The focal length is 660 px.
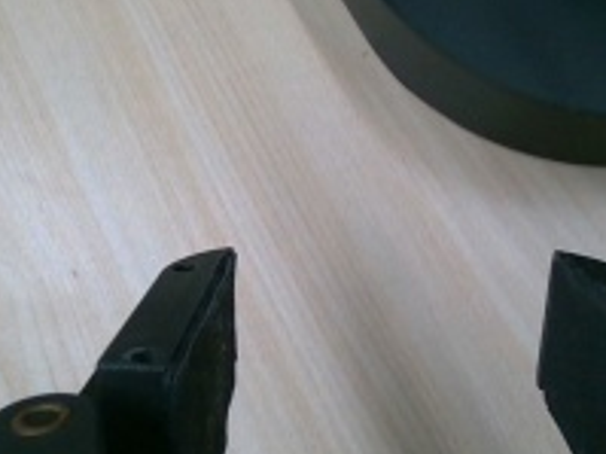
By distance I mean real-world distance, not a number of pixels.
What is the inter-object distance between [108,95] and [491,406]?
0.135m

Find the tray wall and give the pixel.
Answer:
(531, 80)

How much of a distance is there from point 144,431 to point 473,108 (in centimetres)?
12.2

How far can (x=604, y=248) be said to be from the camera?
0.538 feet

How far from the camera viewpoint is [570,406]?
3.60 inches

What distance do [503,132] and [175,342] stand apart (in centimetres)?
11.8

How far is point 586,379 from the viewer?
8.7cm

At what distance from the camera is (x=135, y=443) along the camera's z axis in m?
0.071

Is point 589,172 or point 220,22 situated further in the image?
point 220,22

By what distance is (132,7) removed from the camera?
20.0cm

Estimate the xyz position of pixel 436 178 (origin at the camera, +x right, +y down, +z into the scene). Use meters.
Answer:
(0.035, -0.013, 0.174)

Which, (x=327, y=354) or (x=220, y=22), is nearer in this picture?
(x=327, y=354)

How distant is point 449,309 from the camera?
164 millimetres

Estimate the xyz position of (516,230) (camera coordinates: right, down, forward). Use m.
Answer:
(0.055, 0.001, 0.168)

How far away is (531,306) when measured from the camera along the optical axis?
162 mm

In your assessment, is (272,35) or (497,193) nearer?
(497,193)

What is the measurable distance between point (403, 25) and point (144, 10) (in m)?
0.083

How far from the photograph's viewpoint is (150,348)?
2.91 inches
